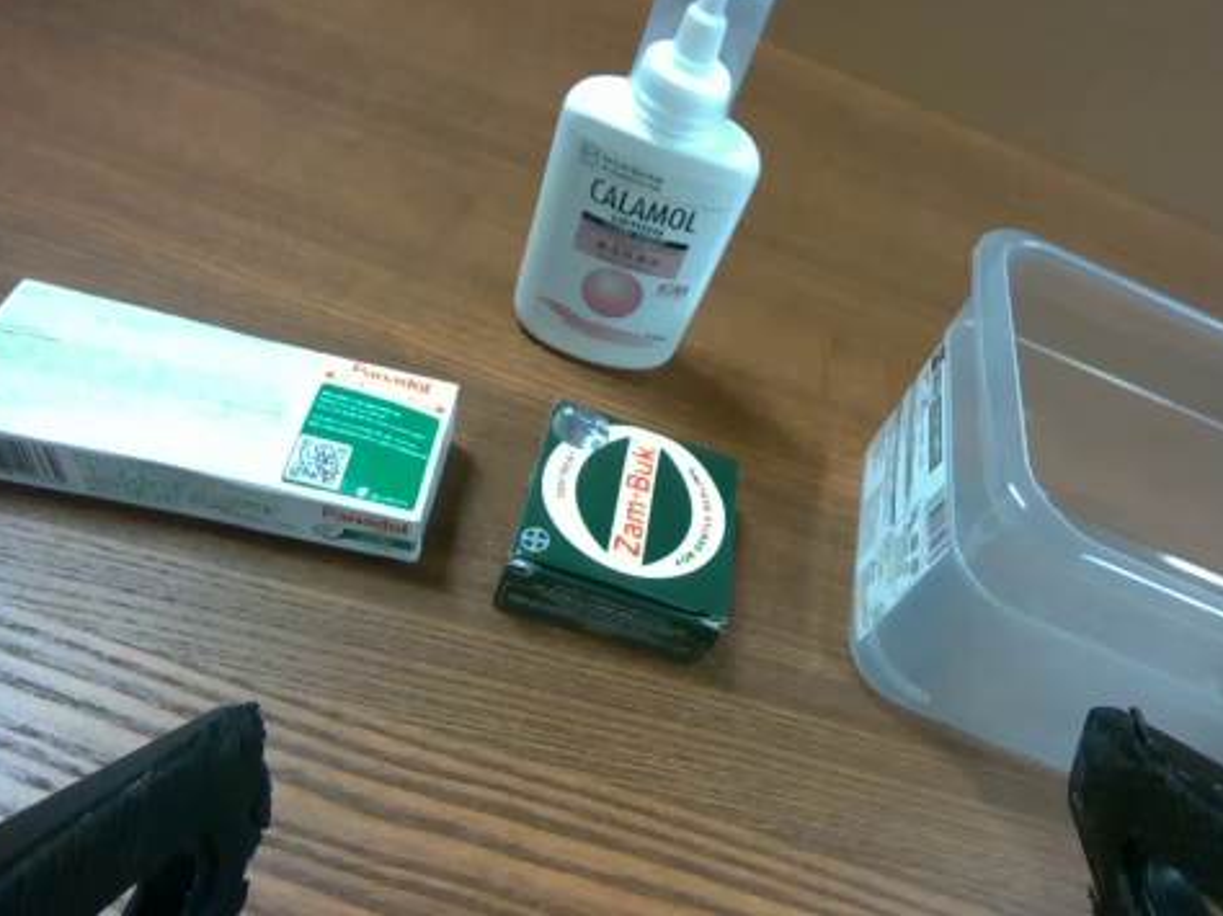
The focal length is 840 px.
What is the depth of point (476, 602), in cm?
23.6
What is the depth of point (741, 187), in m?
0.25
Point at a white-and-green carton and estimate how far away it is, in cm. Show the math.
Position in the image: (114, 401)
Edges: (164, 509), (201, 322)
Span in the image = √((201 - 164)² + (509 - 322)²) = 191 px
Real span ≈ 5.2 cm
Depth = focal length · real span / span in the image = 840 · 5.2 / 191 = 22.9 cm
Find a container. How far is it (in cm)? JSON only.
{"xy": [1180, 532], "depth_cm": 33.4}
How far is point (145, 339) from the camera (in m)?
0.22
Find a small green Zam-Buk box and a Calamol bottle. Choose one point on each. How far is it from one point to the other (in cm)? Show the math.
Small green Zam-Buk box: pixel (625, 545), depth ≈ 23.2 cm
Calamol bottle: pixel (654, 163), depth ≈ 24.3 cm
Gap in the image plane ≈ 11.0 cm
Depth gap = 24.3 - 23.2 = 1.1 cm
Straight-line distance = √(gap in the image plane² + depth gap²) = √(11.0² + 1.1²) = 11.1 cm
